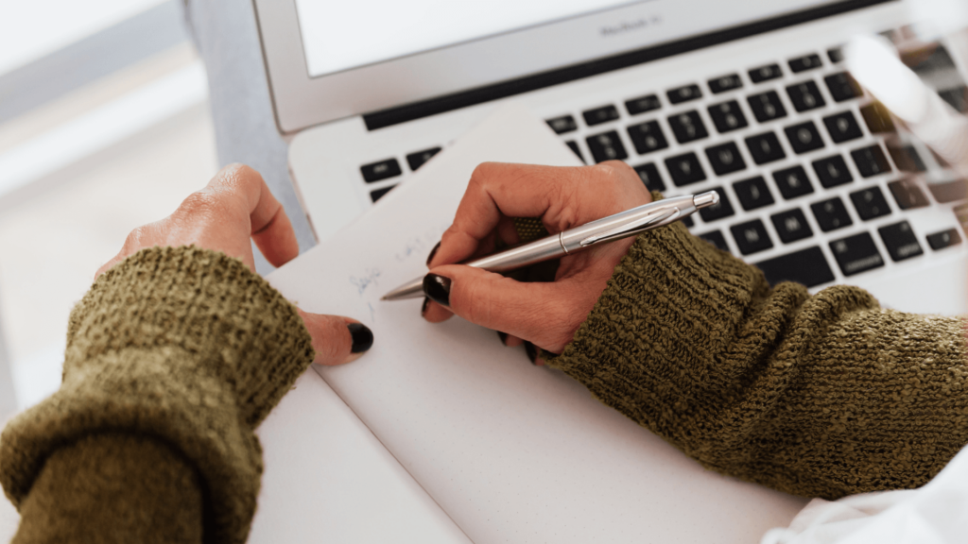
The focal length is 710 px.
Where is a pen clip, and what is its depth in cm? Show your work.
Pixel: (633, 227)
Opposite edges: (579, 245), (680, 211)
Span in pixels = sqrt((680 - 579)^2 + (245 - 211)^2) = 107 px
Actual span: about 4.0 cm
Distance = focal length * actual span / span in pixels = 710 * 4.0 / 107 = 26.5 cm
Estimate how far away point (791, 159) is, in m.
0.360
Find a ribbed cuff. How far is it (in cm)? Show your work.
Pixel: (666, 332)
Opposite edges: (628, 416), (707, 243)
Span in pixels = sqrt((707 - 628)^2 + (416 - 243)^2) = 190 px
Actual span: about 7.4 cm
Distance = focal length * actual span / span in pixels = 710 * 7.4 / 190 = 27.7 cm
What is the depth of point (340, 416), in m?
0.264
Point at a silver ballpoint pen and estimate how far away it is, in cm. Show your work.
Pixel: (580, 237)
Opposite edges: (384, 298), (717, 194)
Span in pixels = sqrt((717 - 384)^2 + (298 - 194)^2) = 349 px
Actual span: about 13.4 cm
Distance = focal length * actual span / span in pixels = 710 * 13.4 / 349 = 27.3 cm
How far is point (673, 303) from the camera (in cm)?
27.2
